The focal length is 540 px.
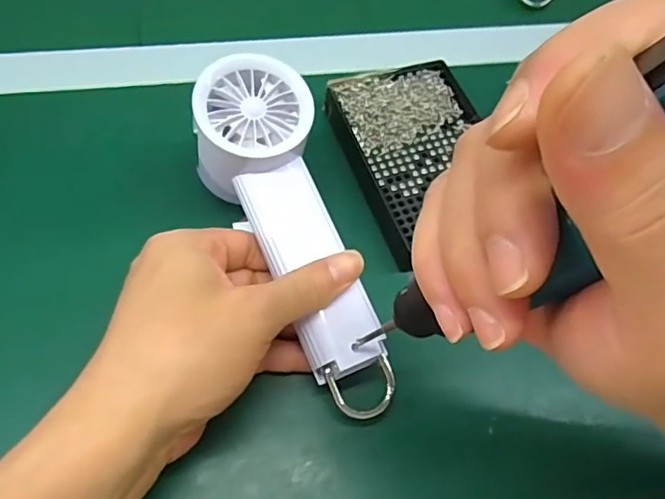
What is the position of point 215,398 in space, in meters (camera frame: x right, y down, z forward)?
(-0.047, 0.059, 0.213)

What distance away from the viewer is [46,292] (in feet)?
1.21

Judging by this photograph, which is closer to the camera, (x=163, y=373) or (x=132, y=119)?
(x=163, y=373)

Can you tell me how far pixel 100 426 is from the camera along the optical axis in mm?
189

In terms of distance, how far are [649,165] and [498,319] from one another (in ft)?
0.19

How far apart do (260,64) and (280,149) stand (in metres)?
0.05

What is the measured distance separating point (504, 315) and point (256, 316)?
0.11 m

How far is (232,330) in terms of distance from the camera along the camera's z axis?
213 mm

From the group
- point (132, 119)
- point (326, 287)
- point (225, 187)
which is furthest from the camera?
point (132, 119)

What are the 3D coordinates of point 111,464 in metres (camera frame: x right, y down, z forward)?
(-0.078, 0.076, 0.188)

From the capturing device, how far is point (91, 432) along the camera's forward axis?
0.19 m

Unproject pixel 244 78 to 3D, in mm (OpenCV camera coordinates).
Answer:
(-48, -92, 289)

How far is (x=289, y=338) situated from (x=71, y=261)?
19.9cm

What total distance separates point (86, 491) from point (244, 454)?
98 mm

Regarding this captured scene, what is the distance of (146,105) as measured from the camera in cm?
40.0

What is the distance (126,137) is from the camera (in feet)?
1.31

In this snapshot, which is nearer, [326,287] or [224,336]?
[224,336]

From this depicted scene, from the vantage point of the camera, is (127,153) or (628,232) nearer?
(628,232)

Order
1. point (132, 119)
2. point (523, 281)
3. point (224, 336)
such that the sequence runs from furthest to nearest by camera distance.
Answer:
1. point (132, 119)
2. point (224, 336)
3. point (523, 281)

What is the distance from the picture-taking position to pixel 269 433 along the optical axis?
27.6cm

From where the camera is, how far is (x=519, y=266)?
12.6 cm

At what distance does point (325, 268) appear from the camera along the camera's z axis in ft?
0.85

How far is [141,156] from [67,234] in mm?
78
